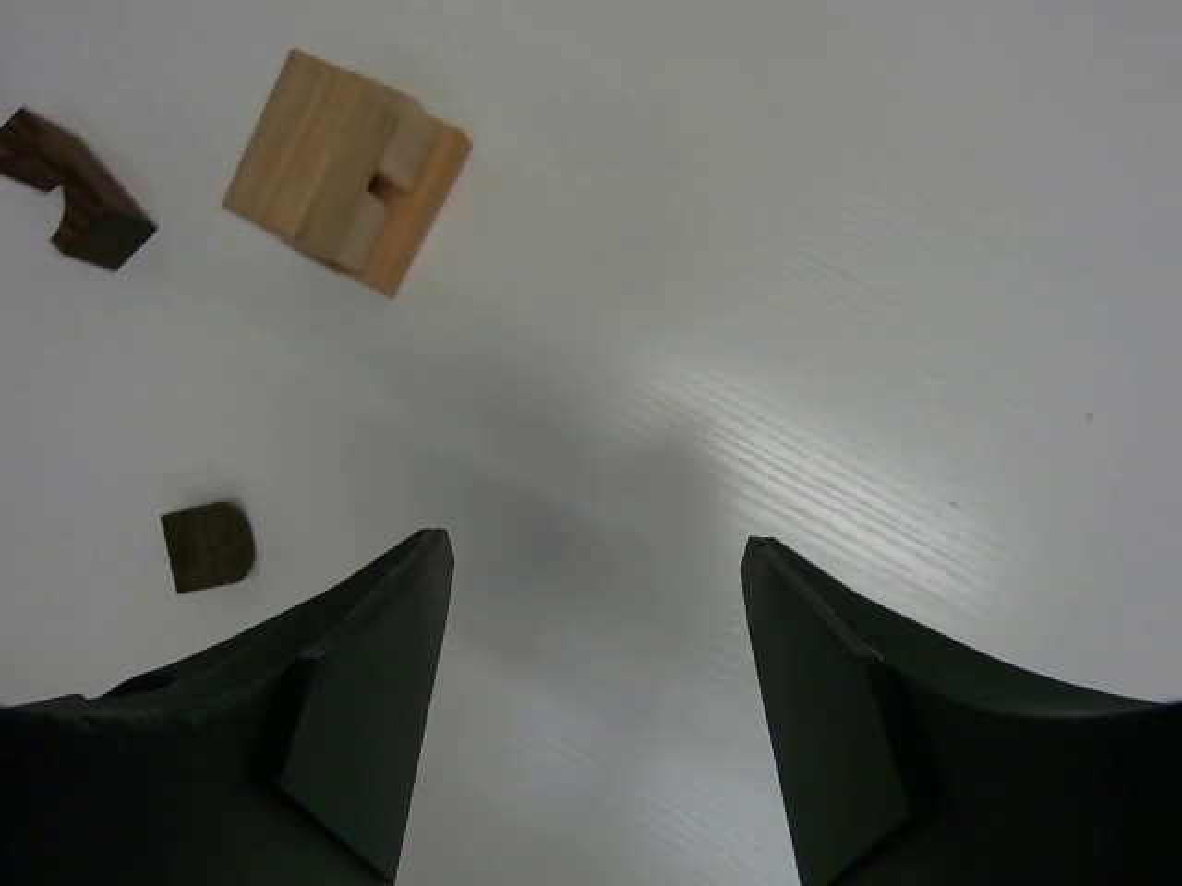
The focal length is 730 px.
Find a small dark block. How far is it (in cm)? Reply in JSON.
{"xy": [207, 545], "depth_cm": 30.5}
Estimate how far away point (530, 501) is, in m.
0.31
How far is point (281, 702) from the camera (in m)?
0.07
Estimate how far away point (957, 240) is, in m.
0.29
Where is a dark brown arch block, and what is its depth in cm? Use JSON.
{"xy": [76, 192], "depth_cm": 30.0}
